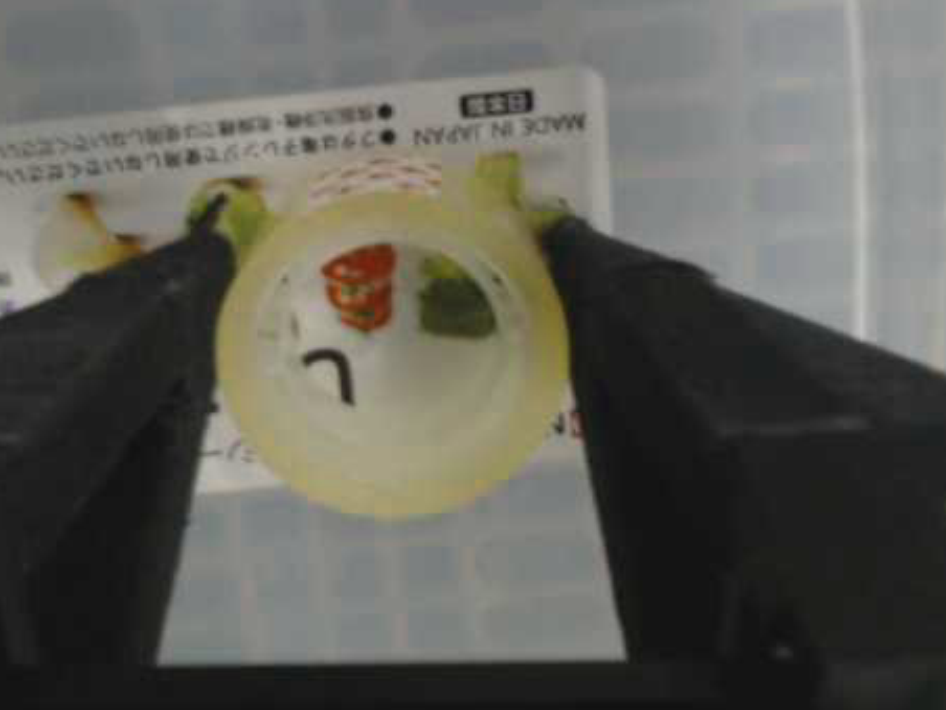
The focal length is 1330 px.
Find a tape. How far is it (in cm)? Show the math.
Location: (392, 327)
Edge pixels: (392, 158), (392, 516)
Size in the image = 516 - 158 = 358 px
Physical size ~ 4.4 cm
Depth = focal length * physical size / size in the image = 1330 * 4.4 / 358 = 16.3 cm
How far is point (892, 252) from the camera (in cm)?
17.1
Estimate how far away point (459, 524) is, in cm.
18.4
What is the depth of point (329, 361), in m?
0.176
